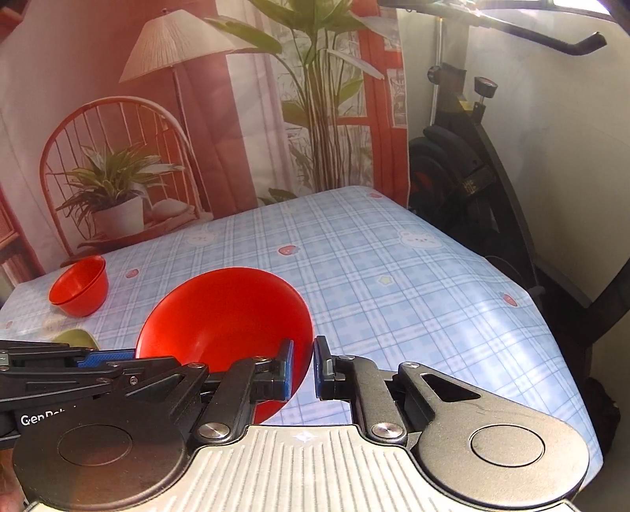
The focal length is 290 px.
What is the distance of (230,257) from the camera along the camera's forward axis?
43.5cm

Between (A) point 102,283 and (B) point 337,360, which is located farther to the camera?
(A) point 102,283

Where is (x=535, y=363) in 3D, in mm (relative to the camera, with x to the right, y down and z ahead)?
(234, 88, 215)

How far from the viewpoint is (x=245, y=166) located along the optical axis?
24.63 inches

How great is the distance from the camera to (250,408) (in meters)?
0.074

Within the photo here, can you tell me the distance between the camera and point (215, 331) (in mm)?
194

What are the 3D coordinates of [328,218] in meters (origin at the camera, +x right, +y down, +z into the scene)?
(0.044, -0.093, 0.479)

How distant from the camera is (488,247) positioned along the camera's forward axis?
0.603 m

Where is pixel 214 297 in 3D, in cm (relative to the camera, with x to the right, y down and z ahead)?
(-6.0, 1.5, 19.3)

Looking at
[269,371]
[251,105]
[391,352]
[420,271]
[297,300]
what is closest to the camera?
[269,371]

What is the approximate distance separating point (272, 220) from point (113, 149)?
40.6cm

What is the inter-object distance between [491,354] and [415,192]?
27.52 inches

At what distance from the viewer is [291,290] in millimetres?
171

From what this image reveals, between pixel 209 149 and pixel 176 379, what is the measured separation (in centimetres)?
60.6

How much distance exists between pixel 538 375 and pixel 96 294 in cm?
56.7

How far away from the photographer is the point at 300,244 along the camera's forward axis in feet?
1.418

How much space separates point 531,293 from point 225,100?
2.152 feet

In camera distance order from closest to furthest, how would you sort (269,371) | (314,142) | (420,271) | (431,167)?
(269,371) → (420,271) → (314,142) → (431,167)

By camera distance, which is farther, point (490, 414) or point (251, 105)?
point (251, 105)

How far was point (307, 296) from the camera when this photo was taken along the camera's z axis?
0.342 metres

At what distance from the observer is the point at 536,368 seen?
0.692ft

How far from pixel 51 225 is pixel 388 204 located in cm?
81.6

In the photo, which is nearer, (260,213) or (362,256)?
(362,256)
